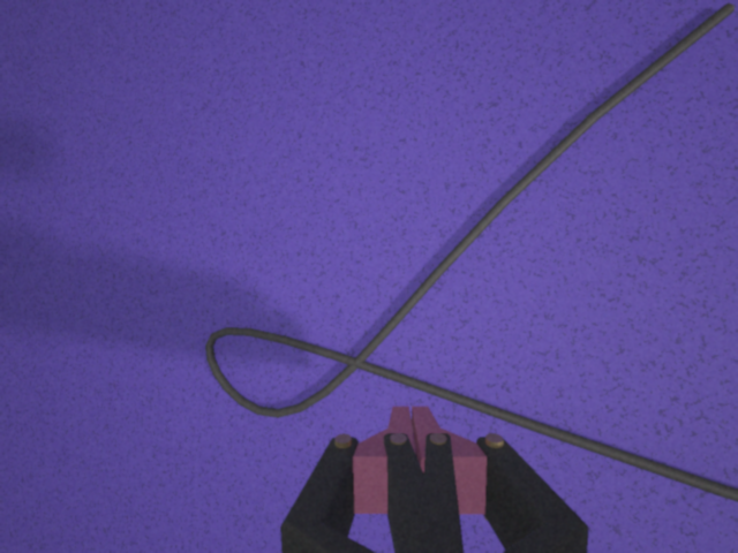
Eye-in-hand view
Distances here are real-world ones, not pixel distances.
> Distance between the spot at pixel (695,542) and the spot at pixel (384,318) please
~0.142 metres
> Distance between the spot at pixel (212,358) and the spot at pixel (183,477) please
~0.068 metres
> Distance between the spot at pixel (588,259) and the spot at pixel (21,305) please
~0.347 metres
